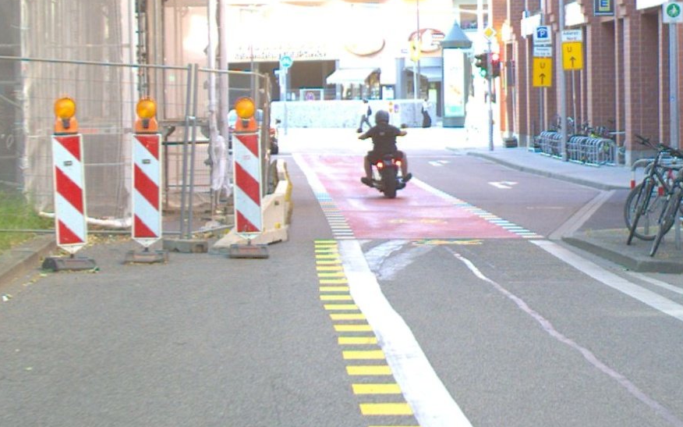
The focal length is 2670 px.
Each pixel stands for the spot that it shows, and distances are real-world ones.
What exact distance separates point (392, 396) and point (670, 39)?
50.4 metres

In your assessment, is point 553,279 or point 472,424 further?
point 553,279

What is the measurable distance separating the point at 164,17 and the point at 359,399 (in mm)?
26105

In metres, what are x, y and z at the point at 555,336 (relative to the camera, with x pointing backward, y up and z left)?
(-18.01, -0.82, -1.44)

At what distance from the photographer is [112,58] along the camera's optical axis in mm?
31851

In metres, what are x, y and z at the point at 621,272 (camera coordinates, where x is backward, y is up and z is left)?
(-25.22, -0.55, -2.64)

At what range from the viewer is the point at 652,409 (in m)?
13.7

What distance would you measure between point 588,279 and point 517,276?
718 mm

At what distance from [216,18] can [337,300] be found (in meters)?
19.7

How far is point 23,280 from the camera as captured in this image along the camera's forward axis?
22701 mm

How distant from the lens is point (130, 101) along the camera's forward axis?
32.2 meters

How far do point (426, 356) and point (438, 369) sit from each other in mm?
910

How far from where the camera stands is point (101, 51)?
31.7 meters

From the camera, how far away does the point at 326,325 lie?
18849 mm

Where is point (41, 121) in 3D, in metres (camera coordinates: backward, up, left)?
(-37.58, 1.28, 4.21)

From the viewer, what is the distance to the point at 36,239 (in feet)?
89.5

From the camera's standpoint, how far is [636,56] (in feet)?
234

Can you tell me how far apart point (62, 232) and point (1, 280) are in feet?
26.3

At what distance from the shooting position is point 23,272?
2291 cm
